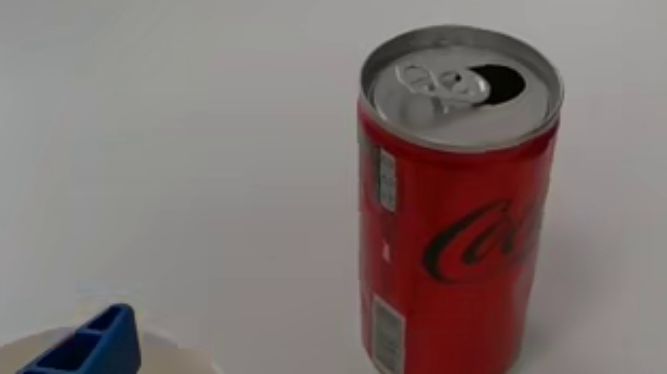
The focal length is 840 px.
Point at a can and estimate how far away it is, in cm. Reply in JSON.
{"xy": [456, 157], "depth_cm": 19.6}
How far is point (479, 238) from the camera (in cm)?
21.2
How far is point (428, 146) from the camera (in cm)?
19.6
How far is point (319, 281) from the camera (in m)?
0.292
